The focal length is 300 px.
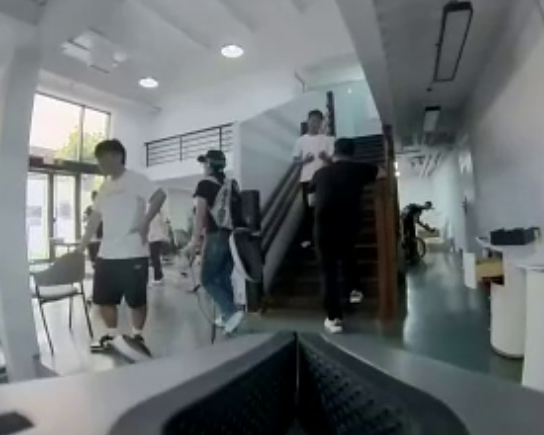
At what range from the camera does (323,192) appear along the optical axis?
2440 millimetres

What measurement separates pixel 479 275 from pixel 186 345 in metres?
2.240

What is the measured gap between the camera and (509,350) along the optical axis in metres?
1.510

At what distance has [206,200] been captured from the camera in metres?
2.477

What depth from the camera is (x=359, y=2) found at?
1614 mm

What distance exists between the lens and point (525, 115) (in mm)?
1818

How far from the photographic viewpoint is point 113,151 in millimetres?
2122

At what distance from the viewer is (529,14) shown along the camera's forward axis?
1.351 meters

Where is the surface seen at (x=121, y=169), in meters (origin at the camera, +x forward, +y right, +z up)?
(2.176, -1.152, 0.356)

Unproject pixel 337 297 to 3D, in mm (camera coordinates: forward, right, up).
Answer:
(2470, 543, -685)

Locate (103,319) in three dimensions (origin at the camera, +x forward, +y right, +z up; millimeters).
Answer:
(2227, -1346, -821)

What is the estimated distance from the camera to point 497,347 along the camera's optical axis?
1.610 m

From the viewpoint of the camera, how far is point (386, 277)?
2.520m

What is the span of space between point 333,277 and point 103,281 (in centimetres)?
181.0
